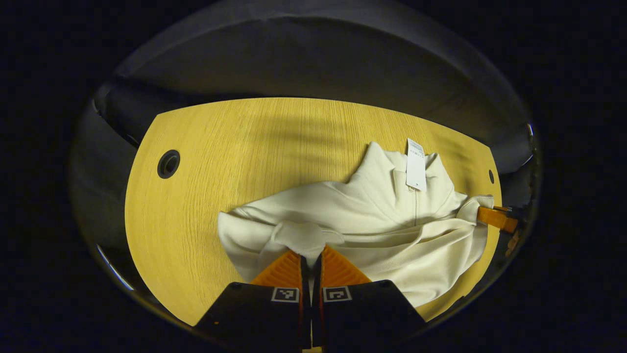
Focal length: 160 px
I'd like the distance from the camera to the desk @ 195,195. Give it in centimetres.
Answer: Roughly 19.9 cm
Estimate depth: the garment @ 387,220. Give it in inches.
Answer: Roughly 8.0 in
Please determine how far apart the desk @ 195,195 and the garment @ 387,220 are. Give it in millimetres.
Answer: Roughly 299 mm
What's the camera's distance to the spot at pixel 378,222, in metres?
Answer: Roughly 0.201 m
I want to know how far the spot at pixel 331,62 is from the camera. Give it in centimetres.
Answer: Roughly 18.6 cm
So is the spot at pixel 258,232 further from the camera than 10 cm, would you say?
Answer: Yes
